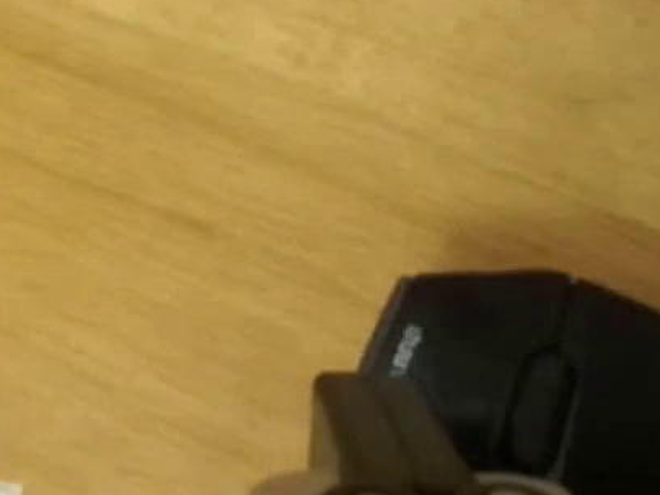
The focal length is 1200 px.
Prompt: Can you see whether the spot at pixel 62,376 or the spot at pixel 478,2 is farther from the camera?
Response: the spot at pixel 62,376

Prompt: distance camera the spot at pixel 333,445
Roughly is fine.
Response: 6 inches

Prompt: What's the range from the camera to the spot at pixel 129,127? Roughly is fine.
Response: 9 inches

